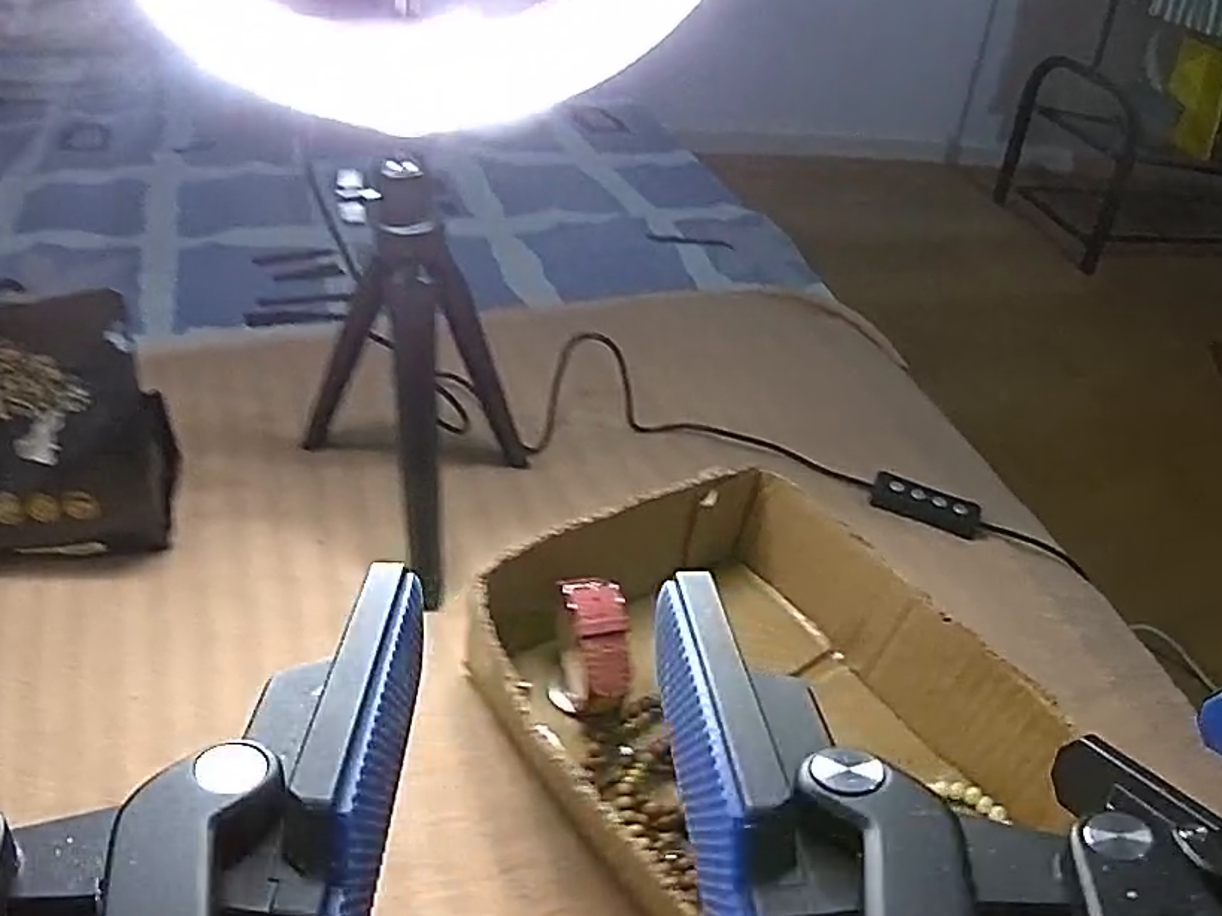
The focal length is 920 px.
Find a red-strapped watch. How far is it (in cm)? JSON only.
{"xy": [591, 630], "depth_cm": 34.5}
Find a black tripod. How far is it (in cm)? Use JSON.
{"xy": [409, 279], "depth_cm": 40.0}
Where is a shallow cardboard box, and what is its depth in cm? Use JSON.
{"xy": [898, 676], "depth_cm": 38.2}
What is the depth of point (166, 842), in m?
0.07
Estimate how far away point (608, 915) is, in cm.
30.2
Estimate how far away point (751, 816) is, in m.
0.08
